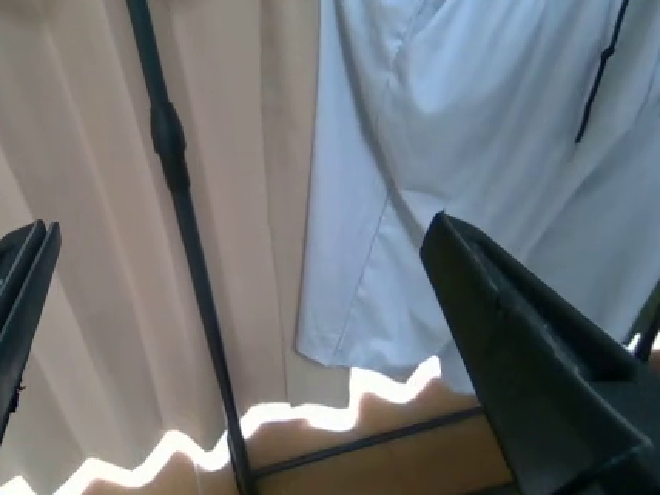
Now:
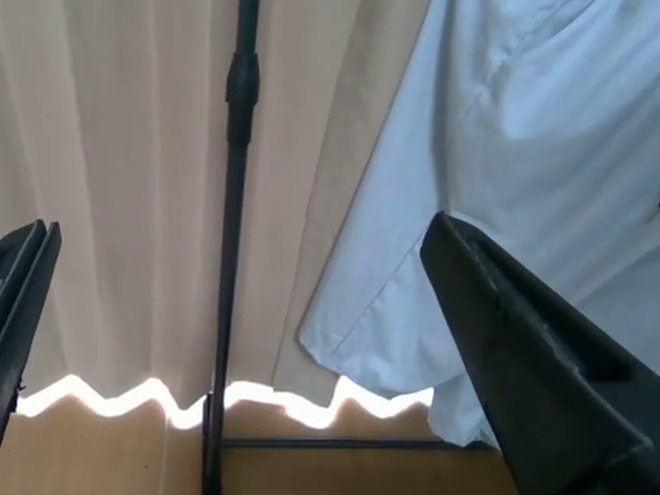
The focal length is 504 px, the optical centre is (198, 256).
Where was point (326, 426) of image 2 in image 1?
[351, 426]
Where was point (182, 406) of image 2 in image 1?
[207, 448]
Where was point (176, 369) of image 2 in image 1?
[190, 414]
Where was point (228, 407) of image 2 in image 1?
[250, 436]
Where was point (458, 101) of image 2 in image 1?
[372, 91]
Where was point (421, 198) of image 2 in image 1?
[369, 184]
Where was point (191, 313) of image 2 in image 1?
[188, 356]
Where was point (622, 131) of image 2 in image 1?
[524, 81]
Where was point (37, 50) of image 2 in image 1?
out of view
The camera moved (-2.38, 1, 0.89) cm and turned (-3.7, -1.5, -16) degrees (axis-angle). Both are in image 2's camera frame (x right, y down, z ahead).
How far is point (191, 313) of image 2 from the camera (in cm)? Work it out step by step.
In image 1: (188, 356)
Lens distortion: small
With the camera's turn undone = (188, 356) rotated by (3.7, 1.5, 16) degrees = (179, 318)
Disparity in x = 179 - 191 = -12 px
Pixels from centre = 179 - 198 = -19 px
Depth = (focal length · move right - pixels from centre · move ahead) / disparity = (504 · (-2.38) - (-19) · 0.89) / (-12) = (-1199.52 - (-16.91)) / (-12) = -1182.61 / (-12) = 98.6 cm
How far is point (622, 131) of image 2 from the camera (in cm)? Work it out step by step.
In image 1: (524, 81)
Lens distortion: too large to triangulate
Estimated depth ≈ 48.5 cm
